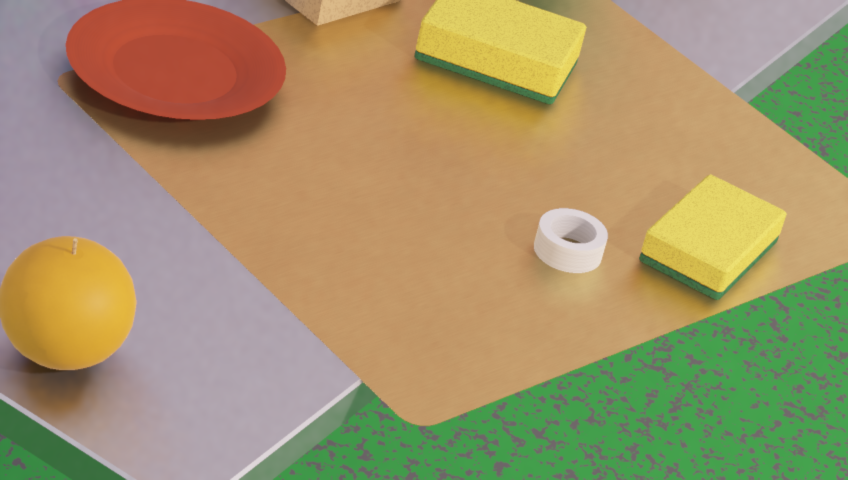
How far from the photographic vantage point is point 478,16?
1818mm

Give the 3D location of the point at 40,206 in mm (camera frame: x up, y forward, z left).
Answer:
(22, 1589, 250)

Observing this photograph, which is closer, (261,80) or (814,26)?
(261,80)

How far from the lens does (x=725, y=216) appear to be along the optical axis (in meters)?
1.679

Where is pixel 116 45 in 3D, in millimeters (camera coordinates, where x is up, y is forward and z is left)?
(140, 1750, 221)

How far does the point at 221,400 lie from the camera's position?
4.814ft

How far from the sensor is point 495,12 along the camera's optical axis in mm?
1828

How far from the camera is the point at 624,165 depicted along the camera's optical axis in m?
1.756

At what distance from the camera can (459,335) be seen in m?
1.561

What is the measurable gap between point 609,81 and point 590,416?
4.055 ft

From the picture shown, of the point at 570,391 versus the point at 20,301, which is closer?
the point at 20,301

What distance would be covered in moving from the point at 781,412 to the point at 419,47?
56.03 inches

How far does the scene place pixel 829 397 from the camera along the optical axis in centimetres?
315.4

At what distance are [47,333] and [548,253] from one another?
376mm

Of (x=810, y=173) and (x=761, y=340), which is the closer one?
(x=810, y=173)

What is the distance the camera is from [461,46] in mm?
1801

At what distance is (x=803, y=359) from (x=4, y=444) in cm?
106.9
